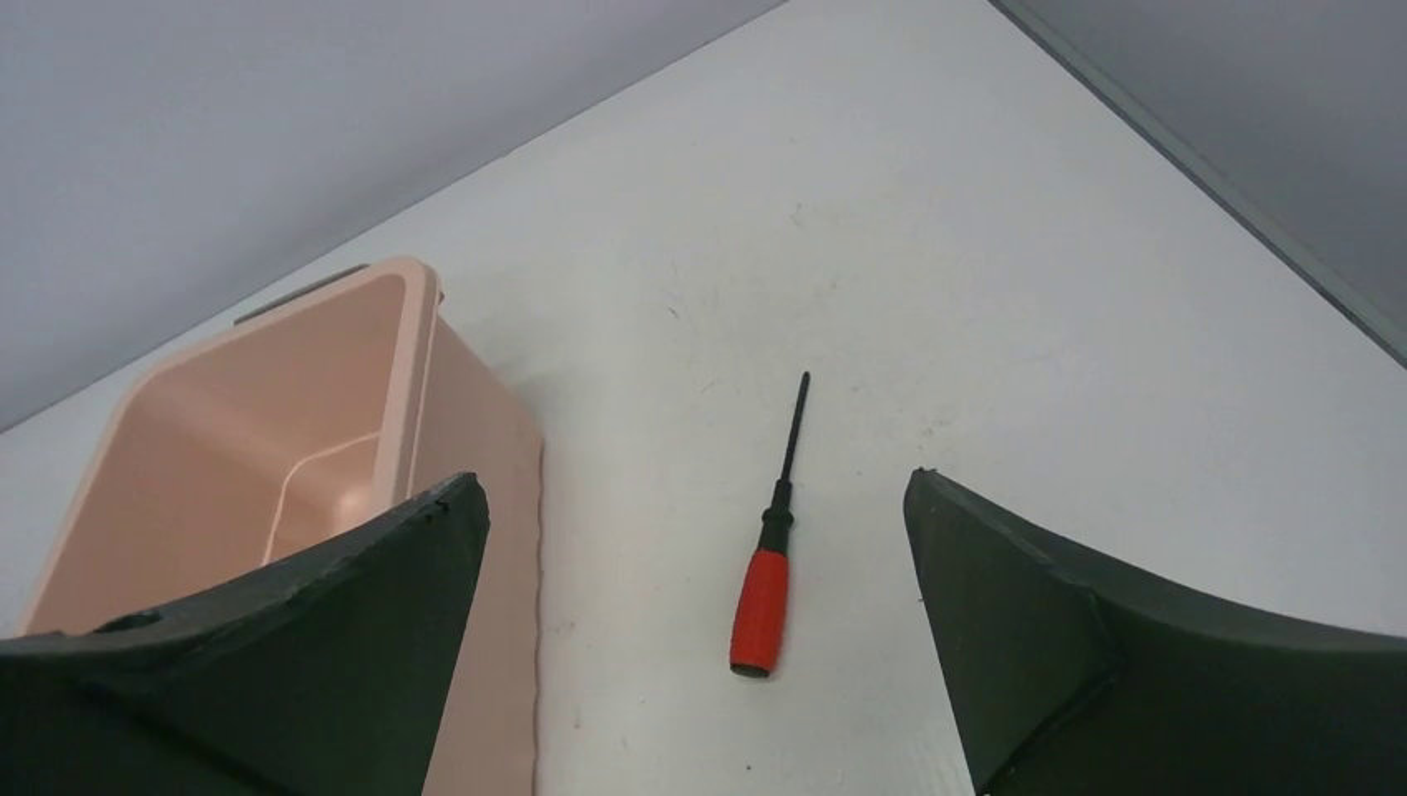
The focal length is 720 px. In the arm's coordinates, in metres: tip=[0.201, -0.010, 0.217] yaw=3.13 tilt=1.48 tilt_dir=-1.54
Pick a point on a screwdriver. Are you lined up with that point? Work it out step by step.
Screwdriver: pixel (759, 621)
Going straight down, the gripper lands at: (879, 690)
Offset right in the picture: about -0.047 m
Offset up in the picture: about 0.030 m
Picture right, in the arm's axes = (cos(yaw), sin(yaw)) = (cos(3.13), sin(3.13)) = (-1.000, 0.012)
Picture up, in the arm's axes = (-sin(yaw), cos(yaw)) = (-0.012, -1.000)
Move = offset right * picture right + offset up * picture up = -0.047 * (-1.000, 0.012) + 0.030 * (-0.012, -1.000) = (0.047, -0.031) m
New position = tip + move = (0.201, -0.010) + (0.047, -0.031) = (0.248, -0.041) m
Length of the move = sqrt(0.047^2 + (-0.031)^2) = 0.056 m
Lined up (within 0.02 m)? 0.056 >= 0.02, so no
